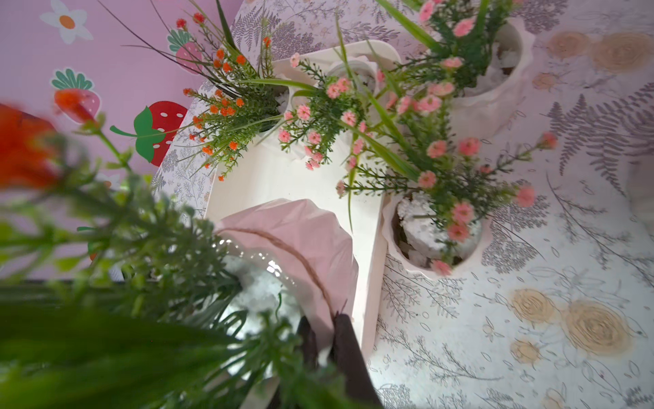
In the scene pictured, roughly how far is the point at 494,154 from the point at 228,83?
30.2cm

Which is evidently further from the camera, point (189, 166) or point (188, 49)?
point (188, 49)

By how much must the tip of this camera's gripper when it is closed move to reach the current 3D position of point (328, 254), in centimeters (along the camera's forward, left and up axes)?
(1.4, -0.2, 2.7)

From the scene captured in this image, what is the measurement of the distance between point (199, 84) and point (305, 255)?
67.3cm

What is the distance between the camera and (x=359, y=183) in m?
0.162

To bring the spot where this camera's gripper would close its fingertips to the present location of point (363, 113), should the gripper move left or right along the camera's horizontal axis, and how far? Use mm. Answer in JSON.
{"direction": "right", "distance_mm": 30}

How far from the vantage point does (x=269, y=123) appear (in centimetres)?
28.9

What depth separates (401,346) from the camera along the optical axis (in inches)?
10.07

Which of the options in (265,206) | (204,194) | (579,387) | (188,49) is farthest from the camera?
(188,49)

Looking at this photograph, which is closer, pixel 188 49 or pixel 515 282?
pixel 515 282

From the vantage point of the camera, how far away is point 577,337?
0.197m

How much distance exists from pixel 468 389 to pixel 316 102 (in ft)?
0.951

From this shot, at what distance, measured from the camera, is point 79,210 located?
0.057 meters

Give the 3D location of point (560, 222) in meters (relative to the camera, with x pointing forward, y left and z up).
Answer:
(0.215, -0.223, -0.019)

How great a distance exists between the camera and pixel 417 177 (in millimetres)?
146

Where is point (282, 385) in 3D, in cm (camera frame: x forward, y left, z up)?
(6.2, 1.1, -4.7)

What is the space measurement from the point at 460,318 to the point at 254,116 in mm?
307

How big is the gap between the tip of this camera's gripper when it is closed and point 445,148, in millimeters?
107

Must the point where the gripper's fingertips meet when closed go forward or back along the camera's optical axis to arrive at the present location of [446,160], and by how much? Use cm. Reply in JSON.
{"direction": "forward", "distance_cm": 3.5}

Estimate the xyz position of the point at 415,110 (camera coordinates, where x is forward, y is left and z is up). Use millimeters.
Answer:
(127, -51, 47)

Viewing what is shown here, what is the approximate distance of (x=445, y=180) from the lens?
5.36 inches

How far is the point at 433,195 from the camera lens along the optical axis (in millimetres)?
141

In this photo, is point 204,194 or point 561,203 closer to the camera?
point 561,203

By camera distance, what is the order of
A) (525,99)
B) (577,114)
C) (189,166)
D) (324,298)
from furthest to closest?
(189,166), (525,99), (577,114), (324,298)

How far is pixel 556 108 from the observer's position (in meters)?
0.232

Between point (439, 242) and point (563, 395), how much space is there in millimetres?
156

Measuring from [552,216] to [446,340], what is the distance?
0.502 feet
